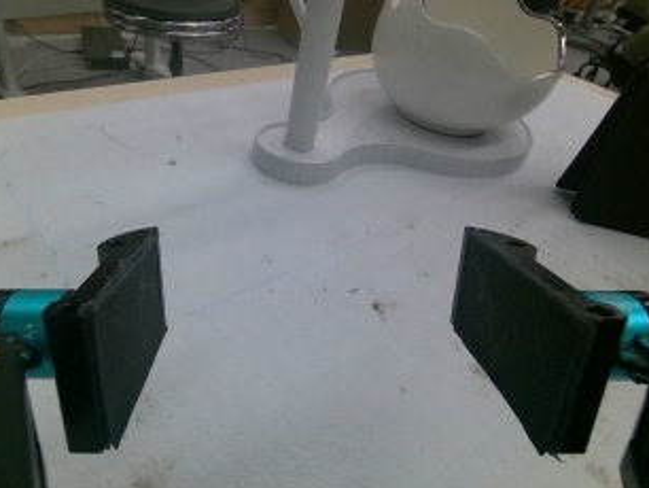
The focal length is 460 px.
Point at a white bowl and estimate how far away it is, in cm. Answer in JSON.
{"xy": [467, 54], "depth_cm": 28.5}
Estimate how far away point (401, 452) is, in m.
0.17
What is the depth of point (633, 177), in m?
0.29
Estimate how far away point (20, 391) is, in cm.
6.2
